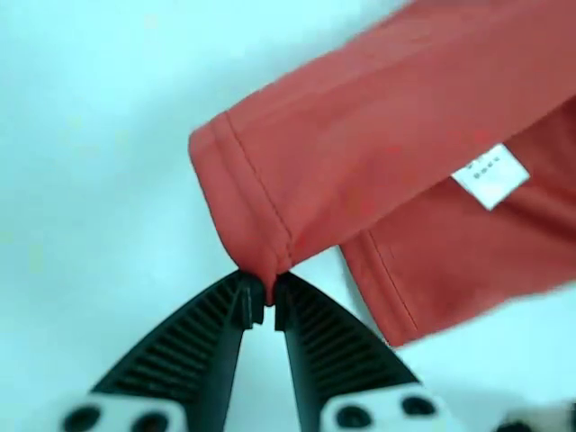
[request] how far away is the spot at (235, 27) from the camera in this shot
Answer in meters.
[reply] 0.207 m
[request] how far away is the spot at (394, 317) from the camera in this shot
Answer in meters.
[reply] 0.227 m
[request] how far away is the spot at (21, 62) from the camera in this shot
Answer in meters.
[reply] 0.227 m
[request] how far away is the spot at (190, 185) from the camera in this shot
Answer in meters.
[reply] 0.234 m
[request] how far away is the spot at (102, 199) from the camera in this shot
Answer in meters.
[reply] 0.244 m
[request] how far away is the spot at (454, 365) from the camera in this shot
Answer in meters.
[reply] 0.247 m
